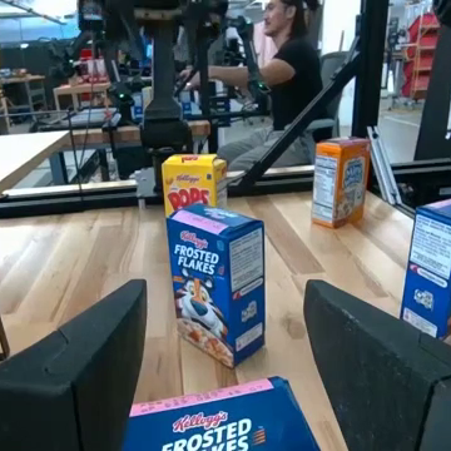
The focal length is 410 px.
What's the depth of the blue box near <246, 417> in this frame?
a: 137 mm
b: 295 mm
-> a
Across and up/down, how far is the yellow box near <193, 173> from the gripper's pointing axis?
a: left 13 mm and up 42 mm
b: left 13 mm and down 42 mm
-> b
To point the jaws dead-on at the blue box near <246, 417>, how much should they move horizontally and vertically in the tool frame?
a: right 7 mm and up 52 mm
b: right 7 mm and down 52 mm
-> b
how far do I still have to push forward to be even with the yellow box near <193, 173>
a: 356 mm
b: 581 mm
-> a
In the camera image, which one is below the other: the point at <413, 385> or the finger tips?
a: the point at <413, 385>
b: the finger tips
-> a
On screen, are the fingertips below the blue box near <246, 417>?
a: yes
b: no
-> b
